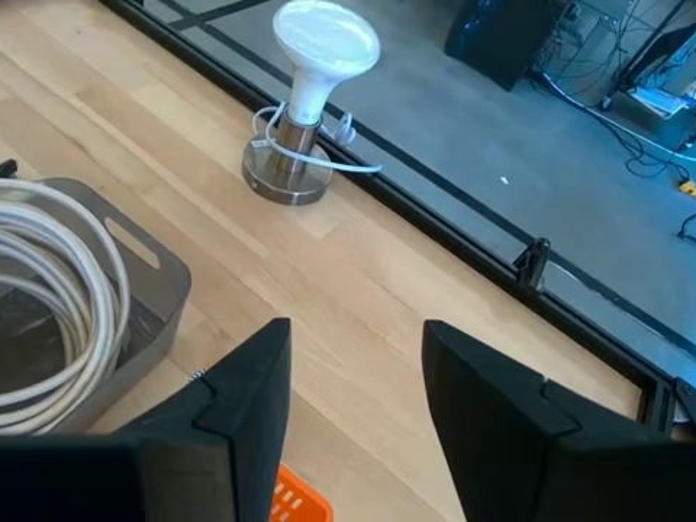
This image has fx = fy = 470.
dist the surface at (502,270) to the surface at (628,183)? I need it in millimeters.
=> 2379
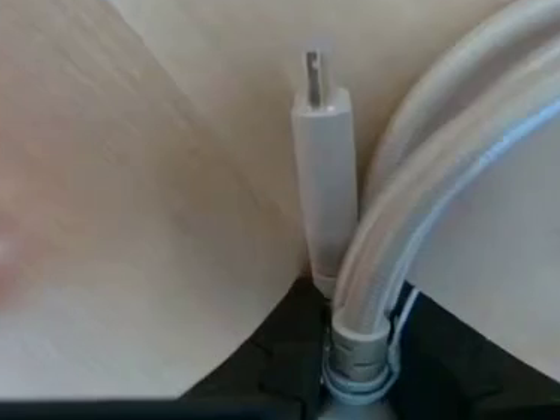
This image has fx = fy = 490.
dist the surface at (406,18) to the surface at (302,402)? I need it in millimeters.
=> 70
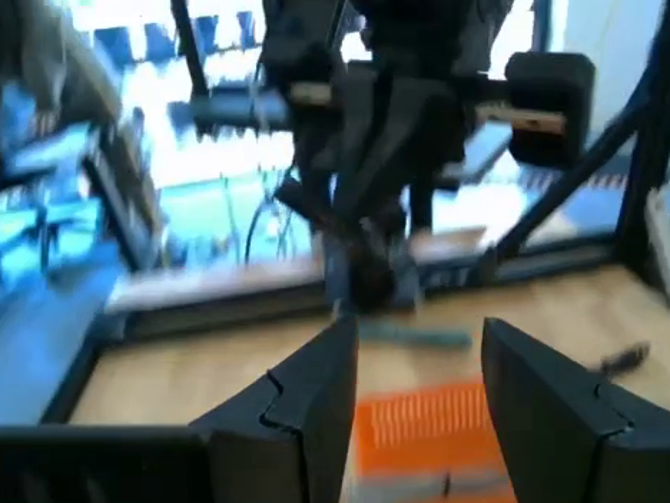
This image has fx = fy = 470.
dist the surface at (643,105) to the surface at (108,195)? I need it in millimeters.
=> 2002
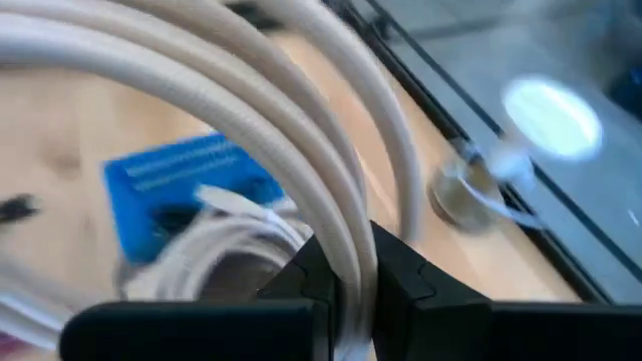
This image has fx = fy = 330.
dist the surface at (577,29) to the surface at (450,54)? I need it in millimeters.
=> 1423
